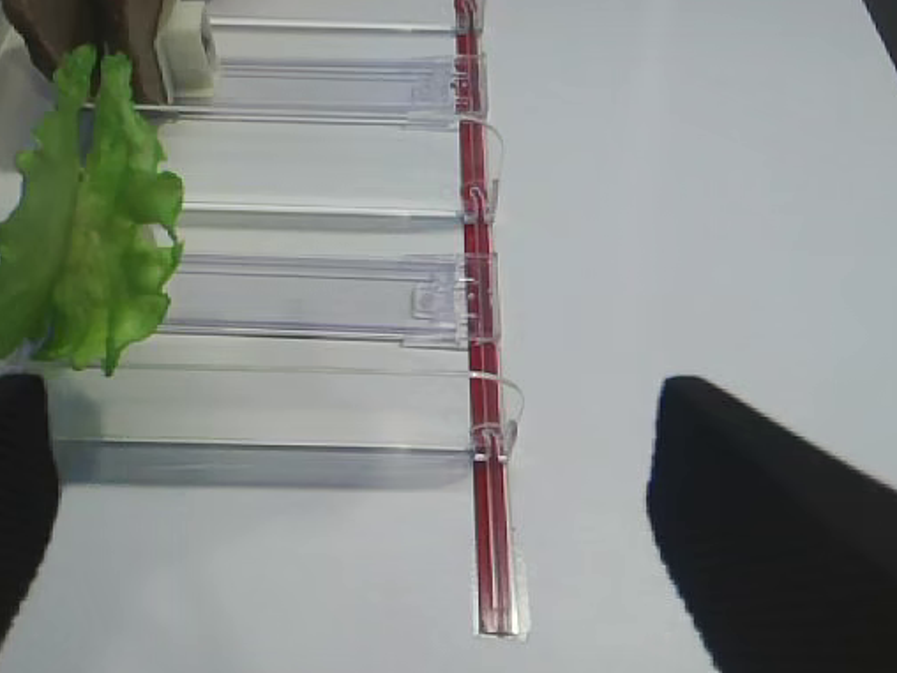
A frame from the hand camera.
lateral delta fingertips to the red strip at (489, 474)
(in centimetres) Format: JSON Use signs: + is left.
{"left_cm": -4.6}
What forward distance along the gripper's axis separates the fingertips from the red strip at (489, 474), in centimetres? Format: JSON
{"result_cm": 14.0}
